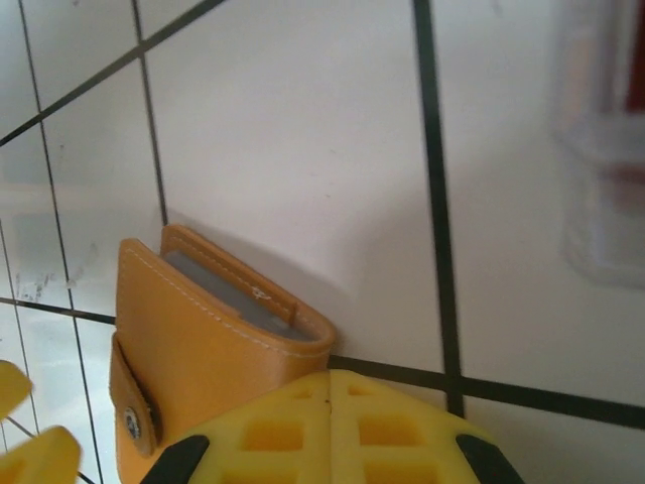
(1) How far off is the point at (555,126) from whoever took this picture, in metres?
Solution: 0.065 metres
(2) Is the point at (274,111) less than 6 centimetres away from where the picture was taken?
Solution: no
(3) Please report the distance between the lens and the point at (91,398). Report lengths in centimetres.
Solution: 20.7 centimetres
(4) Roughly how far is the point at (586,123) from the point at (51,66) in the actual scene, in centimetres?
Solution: 21.2 centimetres
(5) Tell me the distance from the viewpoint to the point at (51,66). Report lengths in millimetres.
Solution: 180 millimetres
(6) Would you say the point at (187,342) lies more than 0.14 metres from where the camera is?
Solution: no
